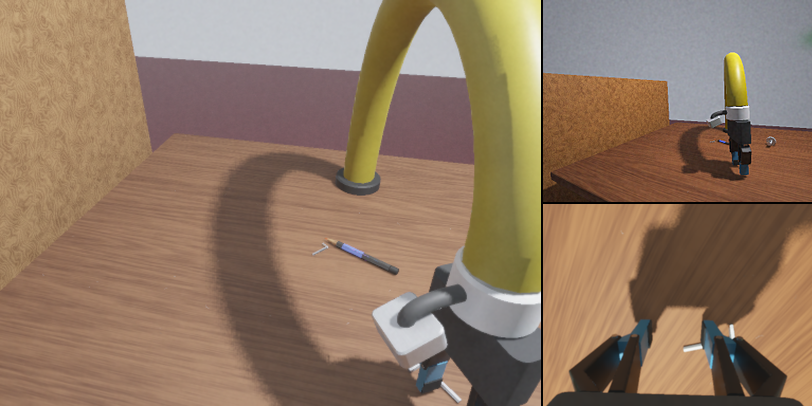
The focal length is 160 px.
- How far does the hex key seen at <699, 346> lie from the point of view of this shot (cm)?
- 16.7 centimeters
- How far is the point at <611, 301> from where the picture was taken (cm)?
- 15.9 centimeters
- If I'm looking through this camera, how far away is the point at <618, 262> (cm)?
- 14.8 centimeters
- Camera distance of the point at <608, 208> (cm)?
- 13.6 centimeters
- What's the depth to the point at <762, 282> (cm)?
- 15.2 centimeters
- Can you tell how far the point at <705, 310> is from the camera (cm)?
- 16.0 centimeters
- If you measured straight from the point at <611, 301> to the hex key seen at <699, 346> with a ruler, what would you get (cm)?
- 10.4 centimeters
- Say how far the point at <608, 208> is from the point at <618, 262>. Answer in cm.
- 4.1 centimeters
